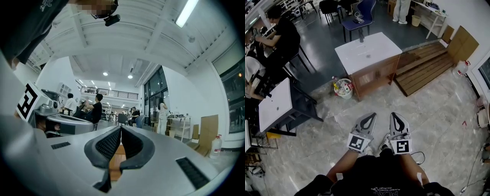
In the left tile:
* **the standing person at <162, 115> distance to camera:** 191 cm
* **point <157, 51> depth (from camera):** 133 cm
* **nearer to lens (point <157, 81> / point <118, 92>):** Point <157, 81>
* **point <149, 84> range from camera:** 568 cm
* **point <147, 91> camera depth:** 586 cm
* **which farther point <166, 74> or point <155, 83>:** Point <155, 83>
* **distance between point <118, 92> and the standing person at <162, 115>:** 558 cm
